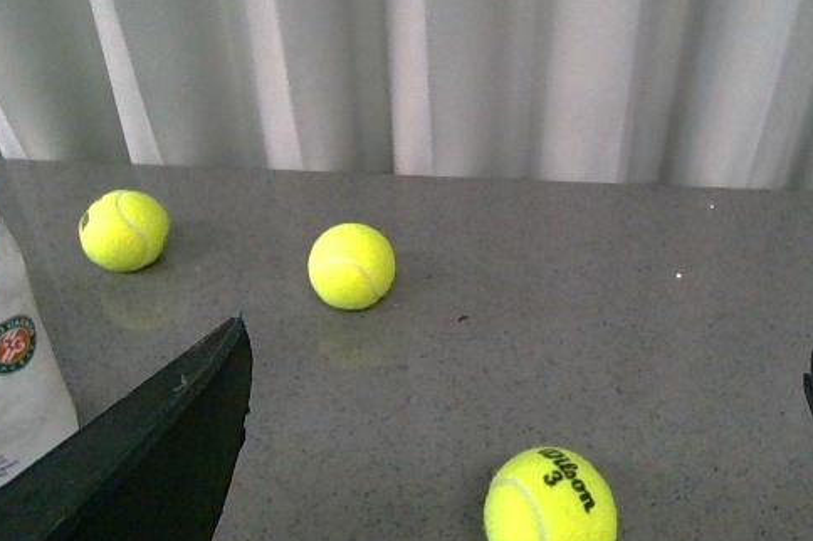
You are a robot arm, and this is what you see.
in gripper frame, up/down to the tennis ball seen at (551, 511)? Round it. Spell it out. Nine inches down
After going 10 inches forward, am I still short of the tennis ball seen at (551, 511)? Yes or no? No
